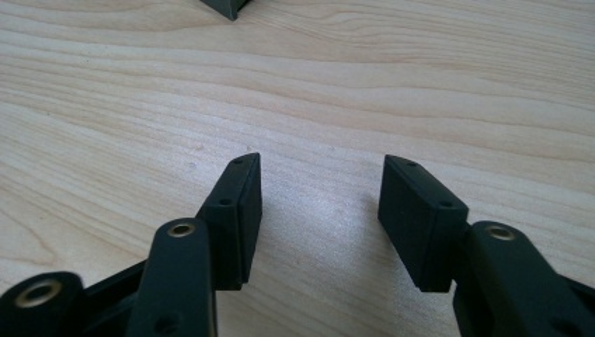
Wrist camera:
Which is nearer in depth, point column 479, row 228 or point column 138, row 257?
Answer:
point column 479, row 228
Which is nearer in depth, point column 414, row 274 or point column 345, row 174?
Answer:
point column 414, row 274
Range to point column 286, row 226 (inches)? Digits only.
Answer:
4
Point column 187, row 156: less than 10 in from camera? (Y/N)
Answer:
Y
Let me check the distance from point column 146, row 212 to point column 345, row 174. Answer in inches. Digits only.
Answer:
3
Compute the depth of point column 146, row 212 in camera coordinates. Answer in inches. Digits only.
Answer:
4
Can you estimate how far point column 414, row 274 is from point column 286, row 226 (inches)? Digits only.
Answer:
2
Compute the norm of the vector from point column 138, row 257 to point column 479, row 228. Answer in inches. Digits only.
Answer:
4
